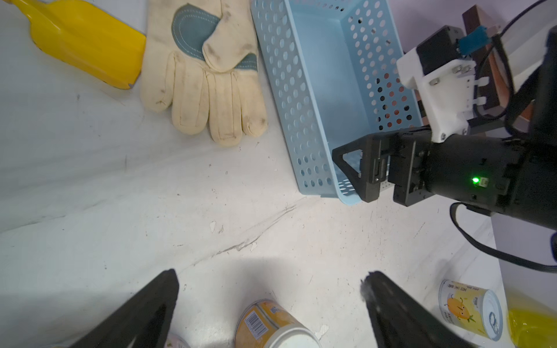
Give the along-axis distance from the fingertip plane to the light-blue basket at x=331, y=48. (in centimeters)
36.6 centimeters.
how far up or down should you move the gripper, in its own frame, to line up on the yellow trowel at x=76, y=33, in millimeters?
Up 115 millimeters.
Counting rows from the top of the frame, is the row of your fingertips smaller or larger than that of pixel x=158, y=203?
Larger.
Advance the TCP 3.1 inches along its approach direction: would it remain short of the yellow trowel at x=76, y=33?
Yes.
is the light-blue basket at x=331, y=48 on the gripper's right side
Yes.
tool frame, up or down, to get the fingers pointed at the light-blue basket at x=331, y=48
Up.
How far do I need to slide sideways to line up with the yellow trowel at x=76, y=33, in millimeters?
Left 193 millimeters.
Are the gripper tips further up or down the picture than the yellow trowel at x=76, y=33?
Down.
